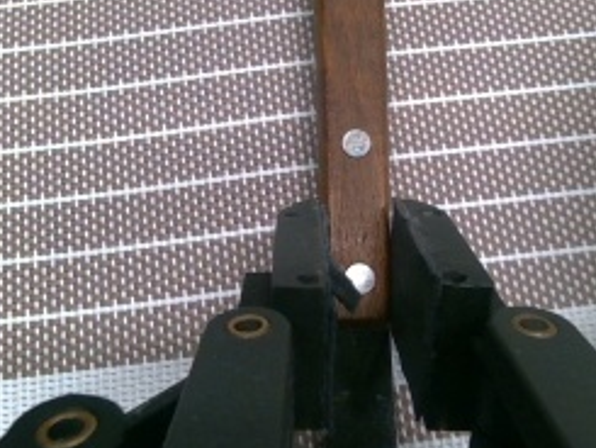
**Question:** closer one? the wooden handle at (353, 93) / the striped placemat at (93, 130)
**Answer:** That would be the wooden handle.

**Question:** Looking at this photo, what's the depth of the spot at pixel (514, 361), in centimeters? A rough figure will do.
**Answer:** It's about 6 centimeters away.

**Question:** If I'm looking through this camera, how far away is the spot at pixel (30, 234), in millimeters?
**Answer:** 116 millimeters, roughly.

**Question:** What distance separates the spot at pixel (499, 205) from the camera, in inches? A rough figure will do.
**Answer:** Looks like 5 inches.

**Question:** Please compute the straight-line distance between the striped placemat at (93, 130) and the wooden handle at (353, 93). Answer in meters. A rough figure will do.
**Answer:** Around 0.06 meters.

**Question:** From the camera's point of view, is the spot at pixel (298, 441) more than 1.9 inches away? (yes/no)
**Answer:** yes

